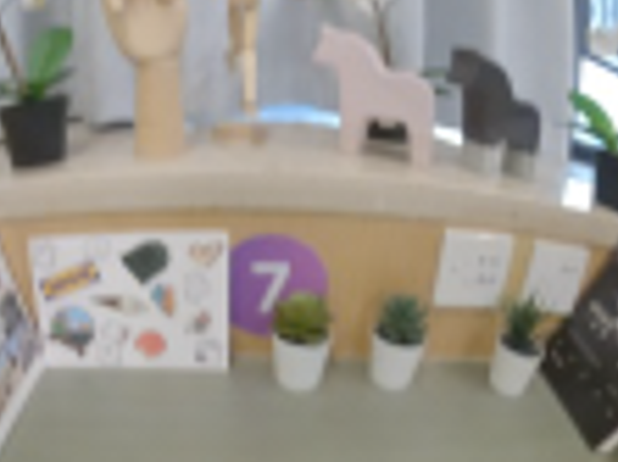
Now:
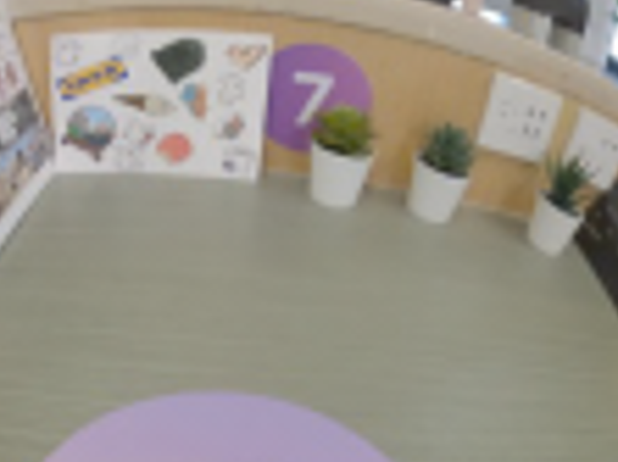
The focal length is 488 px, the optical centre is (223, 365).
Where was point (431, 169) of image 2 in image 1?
[386, 342]
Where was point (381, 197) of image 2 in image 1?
[344, 370]
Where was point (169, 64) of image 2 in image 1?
[137, 266]
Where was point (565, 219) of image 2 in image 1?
[524, 362]
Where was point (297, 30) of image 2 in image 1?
[251, 224]
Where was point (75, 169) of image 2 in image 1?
[62, 364]
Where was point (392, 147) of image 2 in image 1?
[350, 321]
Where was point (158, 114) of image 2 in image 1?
[132, 313]
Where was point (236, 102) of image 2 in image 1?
[202, 299]
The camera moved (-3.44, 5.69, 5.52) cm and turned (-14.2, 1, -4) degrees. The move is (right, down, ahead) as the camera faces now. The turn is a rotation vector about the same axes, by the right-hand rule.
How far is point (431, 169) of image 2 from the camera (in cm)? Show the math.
In image 1: (386, 342)
Lens distortion: too large to triangulate
Depth by eye ~ 41.3 cm
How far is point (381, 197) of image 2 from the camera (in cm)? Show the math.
In image 1: (344, 370)
Lens distortion: too large to triangulate
Depth by eye ~ 46.6 cm
